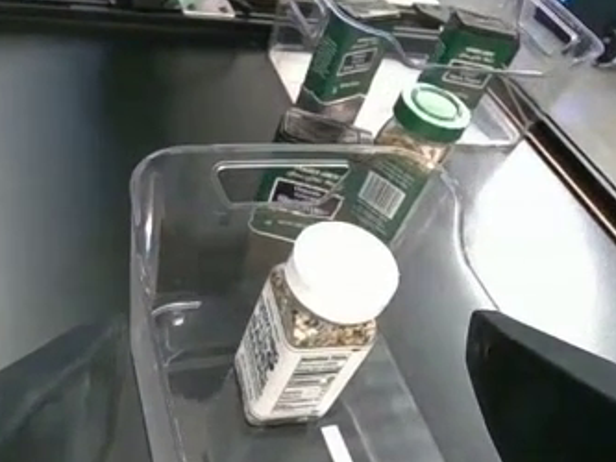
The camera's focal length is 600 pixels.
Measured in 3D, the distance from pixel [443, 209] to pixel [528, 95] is 268 mm.
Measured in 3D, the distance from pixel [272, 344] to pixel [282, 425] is 68 mm.
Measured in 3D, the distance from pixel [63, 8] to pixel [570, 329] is 470 mm.
